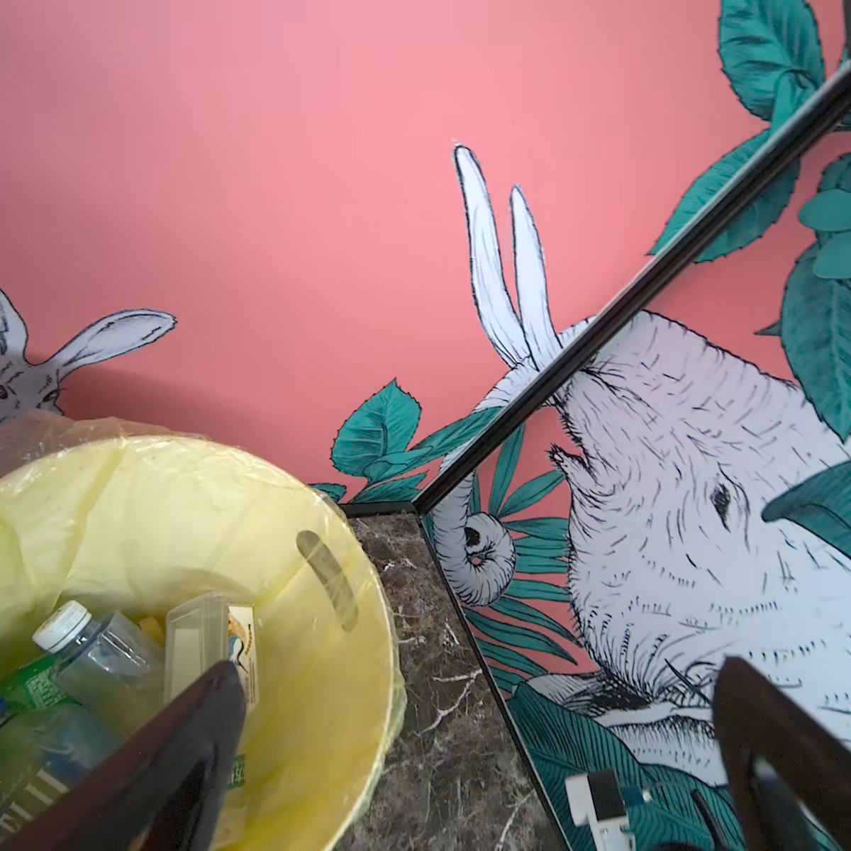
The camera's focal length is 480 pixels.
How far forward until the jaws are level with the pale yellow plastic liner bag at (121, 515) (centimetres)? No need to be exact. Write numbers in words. twenty-two centimetres
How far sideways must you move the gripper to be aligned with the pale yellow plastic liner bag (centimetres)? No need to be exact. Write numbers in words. twenty-six centimetres to the left
